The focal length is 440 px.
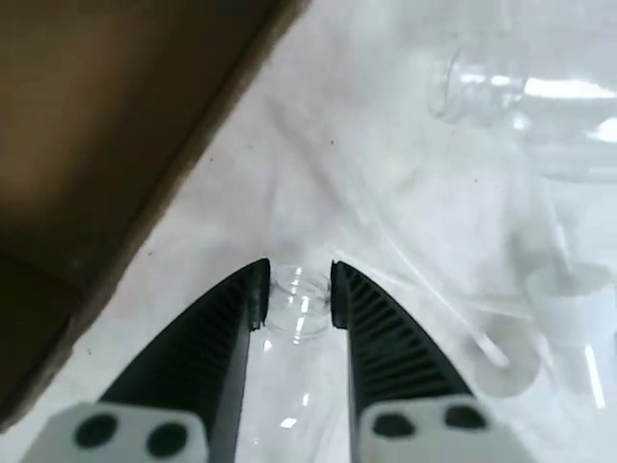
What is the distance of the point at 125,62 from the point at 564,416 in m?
0.202

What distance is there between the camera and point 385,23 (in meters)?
0.123

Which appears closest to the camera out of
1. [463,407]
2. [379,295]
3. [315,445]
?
[463,407]

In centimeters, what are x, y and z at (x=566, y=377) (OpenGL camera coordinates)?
(9.2, -5.2, -15.5)

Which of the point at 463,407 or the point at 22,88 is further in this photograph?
the point at 22,88

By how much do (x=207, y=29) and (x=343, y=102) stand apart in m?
0.043

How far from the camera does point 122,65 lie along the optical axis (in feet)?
0.397

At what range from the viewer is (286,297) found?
154 millimetres

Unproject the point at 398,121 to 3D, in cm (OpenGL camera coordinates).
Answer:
(2.9, 3.3, -13.3)

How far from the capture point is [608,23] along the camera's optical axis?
0.414ft

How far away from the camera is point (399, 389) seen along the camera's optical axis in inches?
3.46

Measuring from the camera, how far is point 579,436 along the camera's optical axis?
189 millimetres

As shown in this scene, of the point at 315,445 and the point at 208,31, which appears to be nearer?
the point at 208,31

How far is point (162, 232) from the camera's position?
14.1 centimetres

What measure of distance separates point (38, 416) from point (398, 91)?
17.3 centimetres

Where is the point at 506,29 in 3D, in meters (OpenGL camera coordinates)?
(0.058, 0.057, -0.125)

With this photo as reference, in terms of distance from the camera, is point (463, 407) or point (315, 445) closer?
point (463, 407)

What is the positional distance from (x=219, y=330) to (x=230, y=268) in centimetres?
4.5

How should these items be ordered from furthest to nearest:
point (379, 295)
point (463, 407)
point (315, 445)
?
point (315, 445) → point (379, 295) → point (463, 407)

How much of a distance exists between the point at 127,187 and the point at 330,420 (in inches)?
4.61

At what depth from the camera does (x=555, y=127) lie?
0.137 m

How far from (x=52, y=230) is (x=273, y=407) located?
0.102m

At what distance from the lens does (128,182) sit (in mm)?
134
